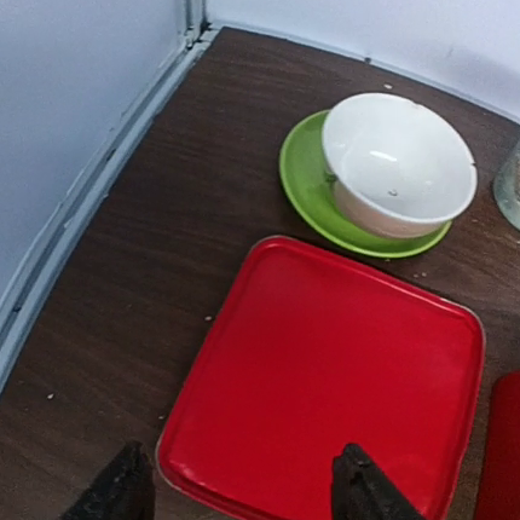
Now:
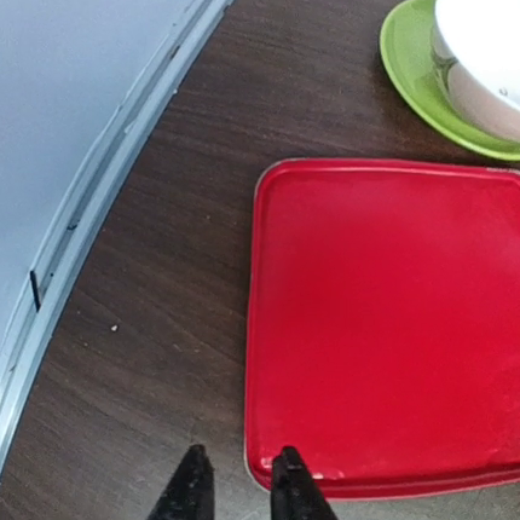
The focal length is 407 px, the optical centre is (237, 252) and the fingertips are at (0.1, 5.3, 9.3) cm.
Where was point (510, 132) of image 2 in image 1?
[397, 231]
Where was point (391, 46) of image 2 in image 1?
[289, 159]
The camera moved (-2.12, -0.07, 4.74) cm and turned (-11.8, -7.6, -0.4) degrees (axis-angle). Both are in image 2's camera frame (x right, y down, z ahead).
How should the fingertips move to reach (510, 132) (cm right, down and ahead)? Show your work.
Same point in image 1: (397, 231)
Lens distortion: too large to triangulate
Depth by eye ≈ 18.5 cm
Right of the camera ≈ 15.2 cm
Down from the camera ≈ -6.7 cm
From the fingertips = (right, down, depth) − fingertips = (15.2, -6.7, 18.5) − (0.1, 5.3, 9.3) = (15.1, -12.0, 9.2) cm
Between the fingers? no
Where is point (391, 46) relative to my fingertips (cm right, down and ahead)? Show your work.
Same point in image 1: (289, 159)
Lens distortion: too large to triangulate
Depth by eye ≈ 23.9 cm
Right of the camera ≈ 10.5 cm
Down from the camera ≈ -14.0 cm
From the fingertips = (right, down, depth) − fingertips = (10.5, -14.0, 23.9) − (0.1, 5.3, 9.3) = (10.4, -19.3, 14.6) cm
Between the fingers? no
